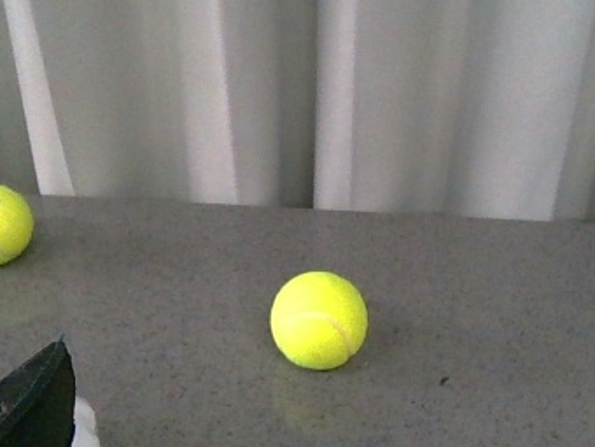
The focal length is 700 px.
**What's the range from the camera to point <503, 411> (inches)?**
~18.3 inches

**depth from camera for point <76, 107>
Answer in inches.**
~25.9 inches

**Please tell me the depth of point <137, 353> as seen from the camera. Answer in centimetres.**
~51.1 centimetres

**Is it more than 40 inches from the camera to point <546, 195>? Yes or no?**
no

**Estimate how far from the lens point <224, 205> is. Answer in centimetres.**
~69.9 centimetres

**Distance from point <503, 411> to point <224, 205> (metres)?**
~0.344 metres

